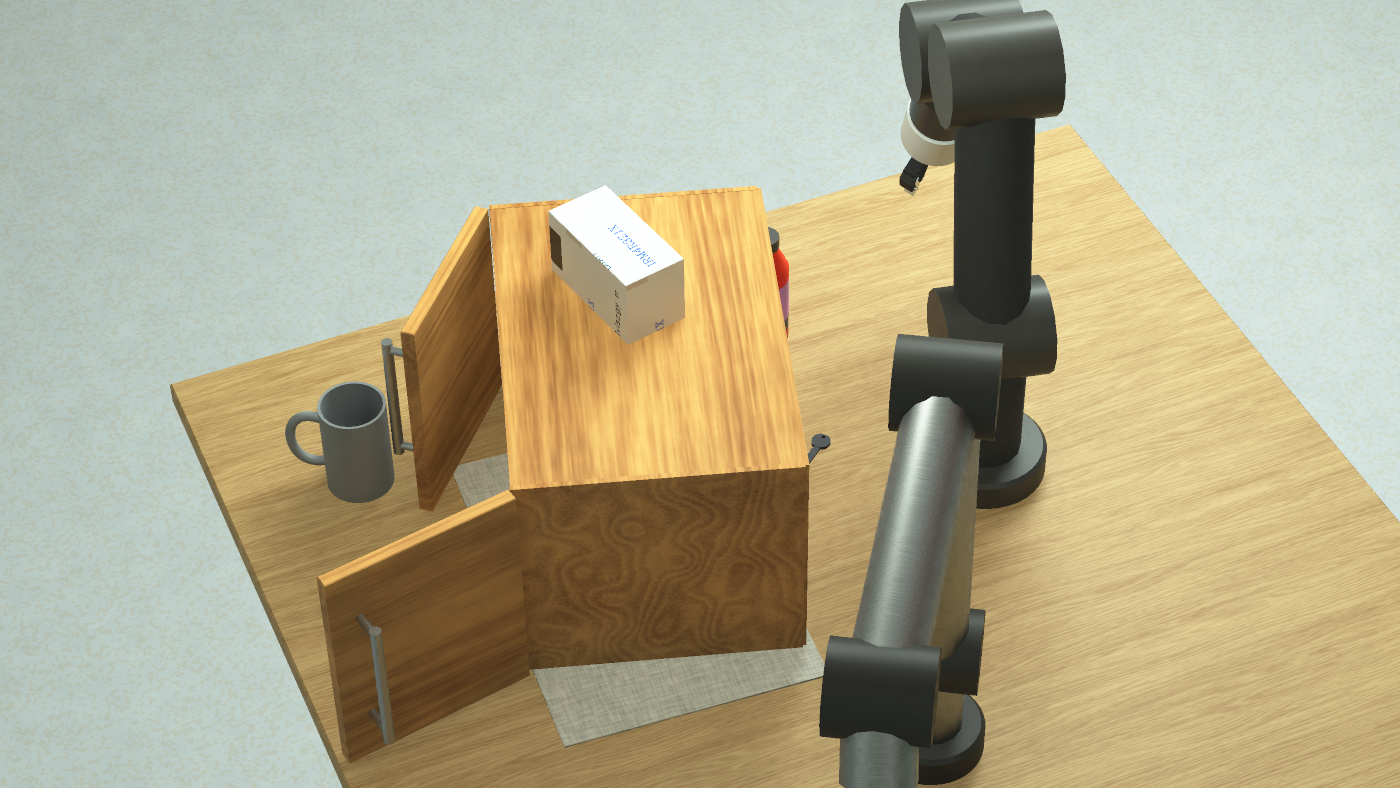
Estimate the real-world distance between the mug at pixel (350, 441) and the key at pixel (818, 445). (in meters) Roughly 0.47m.
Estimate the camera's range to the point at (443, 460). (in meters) Roughly 3.02m.
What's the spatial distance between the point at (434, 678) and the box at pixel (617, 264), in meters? Roughly 0.41m.
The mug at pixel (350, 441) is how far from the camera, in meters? Roughly 2.98m.
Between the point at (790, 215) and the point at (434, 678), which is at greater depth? The point at (790, 215).
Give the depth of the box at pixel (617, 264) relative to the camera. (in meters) Roughly 2.81m.
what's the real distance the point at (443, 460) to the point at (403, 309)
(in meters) Roughly 1.48m.
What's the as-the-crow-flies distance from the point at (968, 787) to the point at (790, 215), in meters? Roughly 0.81m.
